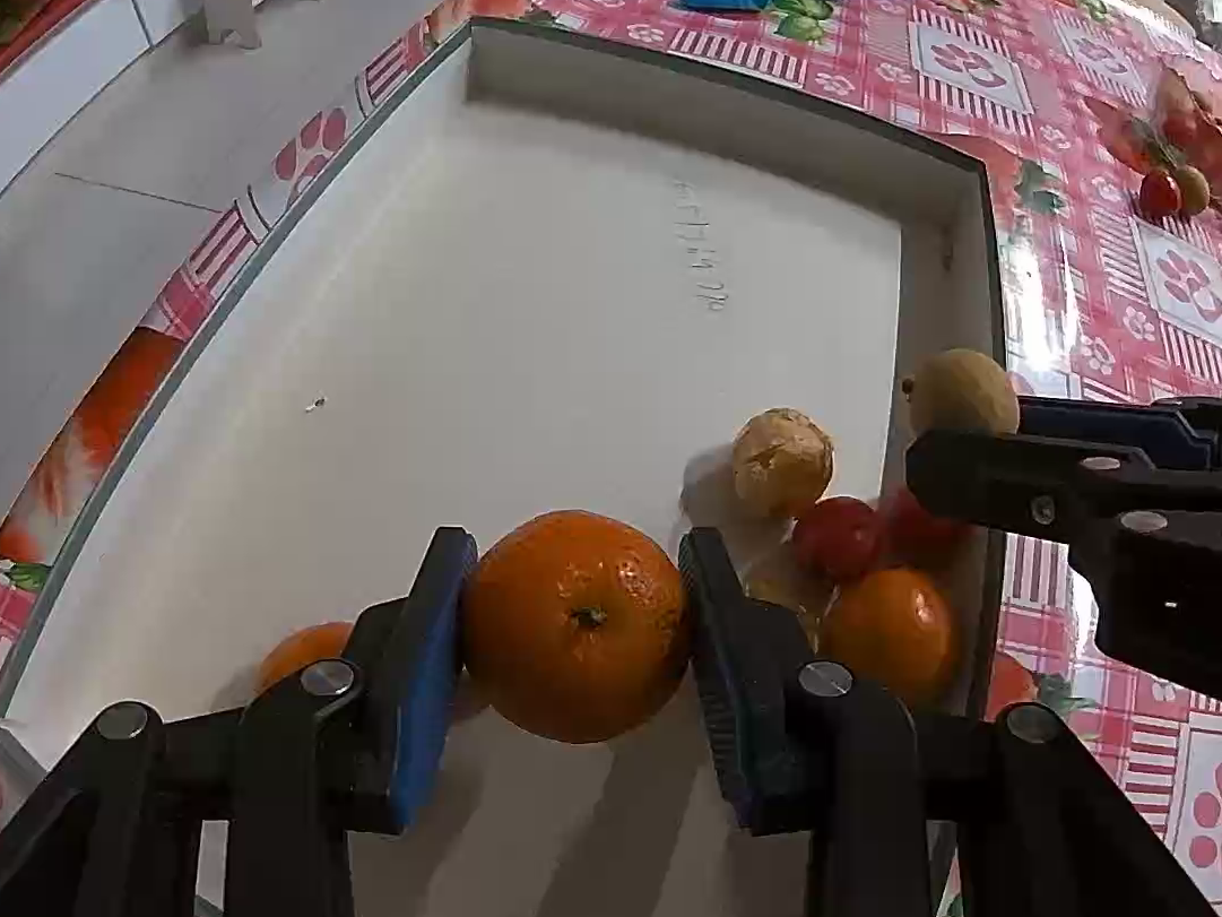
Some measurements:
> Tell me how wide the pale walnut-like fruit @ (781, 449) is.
roughly 2.6 cm
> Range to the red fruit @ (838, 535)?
roughly 15.5 cm
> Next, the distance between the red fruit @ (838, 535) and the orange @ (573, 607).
roughly 8.7 cm
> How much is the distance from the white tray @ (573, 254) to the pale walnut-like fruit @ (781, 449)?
roughly 9.9 cm
